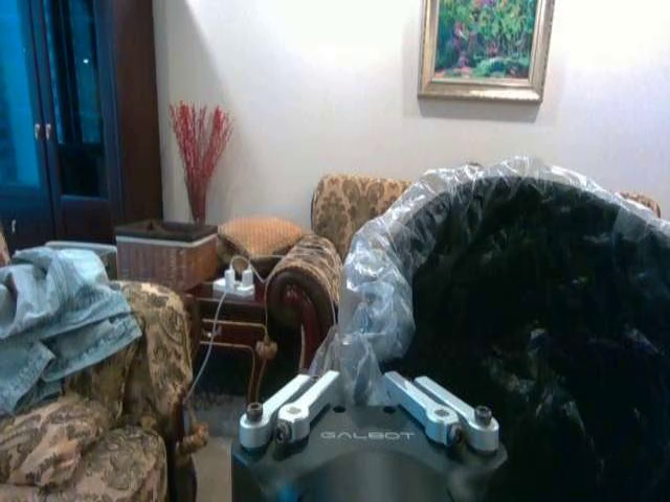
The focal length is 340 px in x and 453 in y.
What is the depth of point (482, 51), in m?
2.199
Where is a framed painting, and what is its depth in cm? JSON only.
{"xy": [485, 47], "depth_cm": 219.3}
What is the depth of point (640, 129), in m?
2.194
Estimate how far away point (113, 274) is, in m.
1.792
